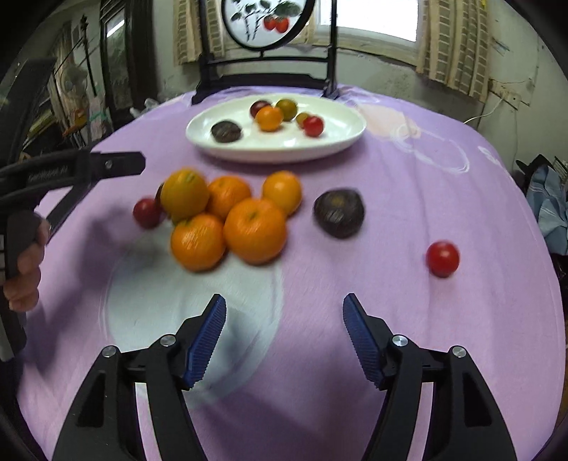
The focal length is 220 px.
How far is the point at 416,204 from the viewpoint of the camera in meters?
0.199

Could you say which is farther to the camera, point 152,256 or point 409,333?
point 152,256

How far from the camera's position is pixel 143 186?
23.0cm

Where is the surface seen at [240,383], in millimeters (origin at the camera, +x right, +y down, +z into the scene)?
(-26, 84, 108)

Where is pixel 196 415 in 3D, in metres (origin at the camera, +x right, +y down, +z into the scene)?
(-0.053, 0.104, 0.092)

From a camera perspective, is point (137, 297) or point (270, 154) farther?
point (270, 154)

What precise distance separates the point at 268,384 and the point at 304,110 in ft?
1.301

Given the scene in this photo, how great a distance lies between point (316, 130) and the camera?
0.264 m

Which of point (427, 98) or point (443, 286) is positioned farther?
point (427, 98)

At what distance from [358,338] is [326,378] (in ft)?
0.134

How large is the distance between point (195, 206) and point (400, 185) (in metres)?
0.211

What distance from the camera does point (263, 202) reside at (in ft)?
0.492

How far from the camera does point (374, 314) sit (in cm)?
13.4

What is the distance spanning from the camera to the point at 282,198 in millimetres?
176

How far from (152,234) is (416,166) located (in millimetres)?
322

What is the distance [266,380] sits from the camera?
11.0cm

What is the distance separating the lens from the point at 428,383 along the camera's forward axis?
9.6 centimetres
